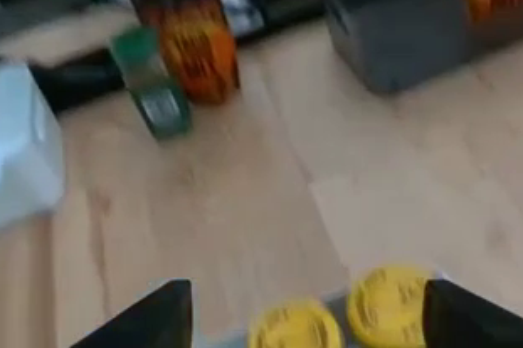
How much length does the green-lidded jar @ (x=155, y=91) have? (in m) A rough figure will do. It's 0.11 m long.
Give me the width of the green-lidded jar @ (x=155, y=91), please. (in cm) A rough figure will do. Somewhere near 4 cm.
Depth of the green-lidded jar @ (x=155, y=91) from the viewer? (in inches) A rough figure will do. Looks like 19 in.
